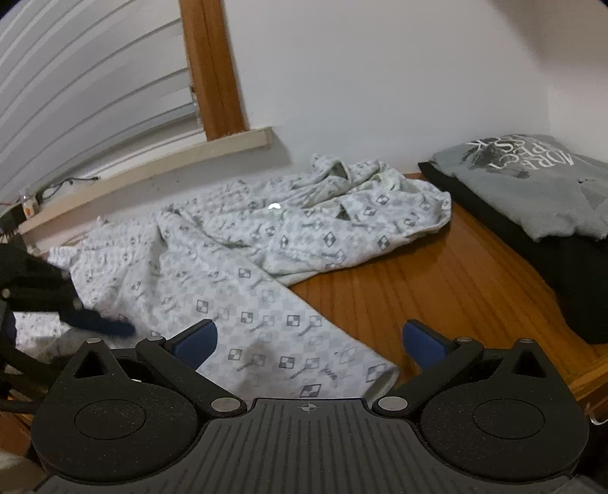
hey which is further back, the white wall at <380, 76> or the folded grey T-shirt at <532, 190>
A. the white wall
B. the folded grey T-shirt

A. the white wall

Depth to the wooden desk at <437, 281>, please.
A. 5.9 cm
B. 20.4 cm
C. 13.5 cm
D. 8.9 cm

B. 20.4 cm

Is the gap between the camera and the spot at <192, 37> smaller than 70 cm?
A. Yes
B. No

A. Yes

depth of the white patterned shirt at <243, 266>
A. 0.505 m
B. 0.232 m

B. 0.232 m

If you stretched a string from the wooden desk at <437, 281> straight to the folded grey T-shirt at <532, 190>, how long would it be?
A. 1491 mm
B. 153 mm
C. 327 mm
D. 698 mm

B. 153 mm

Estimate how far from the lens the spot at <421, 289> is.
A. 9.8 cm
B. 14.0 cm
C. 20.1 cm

C. 20.1 cm

